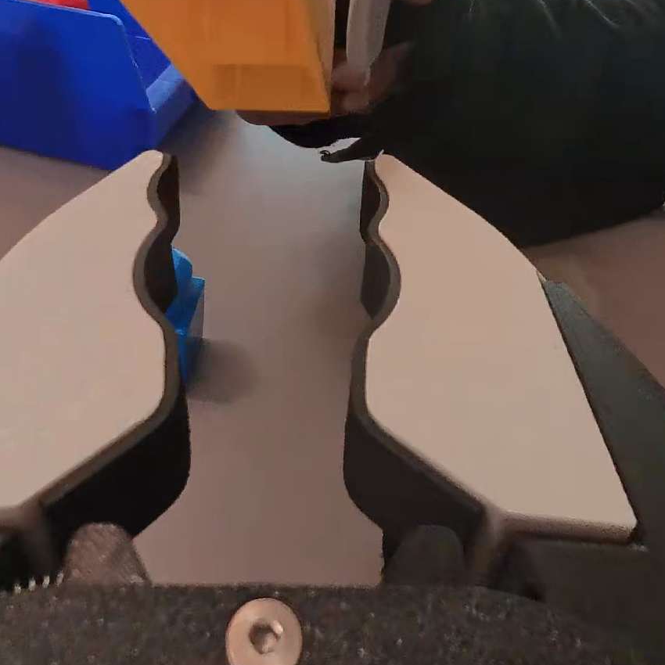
Distance from camera to point [363, 217]: does it exceed 5cm? (yes/no) Yes.
Can you see whether point [296, 483] or point [8, 660] is farther from the camera? Point [296, 483].
what depth is point [581, 327] at
Report lengths in cm. 9.0cm.
How far does the camera sit from point [662, 312] (cm)? 34.5cm.
Checking: how far is point [88, 105] from my camera right now (cm)? 31.6cm.
